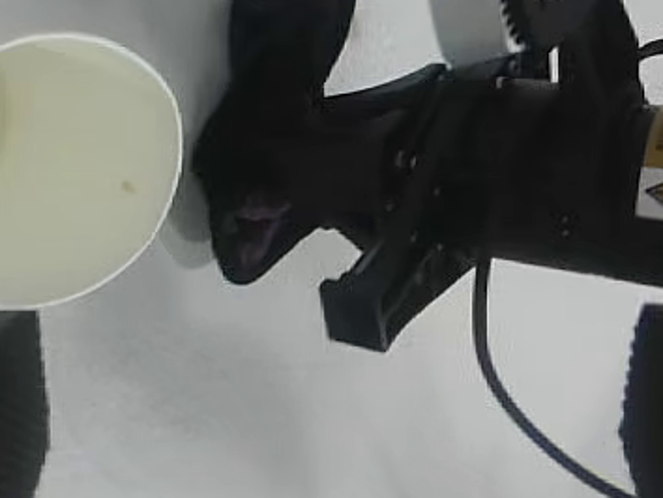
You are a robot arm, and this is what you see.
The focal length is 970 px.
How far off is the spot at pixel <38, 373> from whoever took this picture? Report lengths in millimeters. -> 123 millimeters.
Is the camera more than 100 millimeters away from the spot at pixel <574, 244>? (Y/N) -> Y.
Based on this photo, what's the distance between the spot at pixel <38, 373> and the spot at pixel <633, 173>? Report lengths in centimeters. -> 17.7 centimeters.
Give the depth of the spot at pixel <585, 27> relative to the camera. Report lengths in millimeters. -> 249 millimeters.
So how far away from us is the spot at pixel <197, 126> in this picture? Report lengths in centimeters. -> 35.0 centimeters.
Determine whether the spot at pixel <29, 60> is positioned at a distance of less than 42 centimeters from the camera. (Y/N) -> Y.
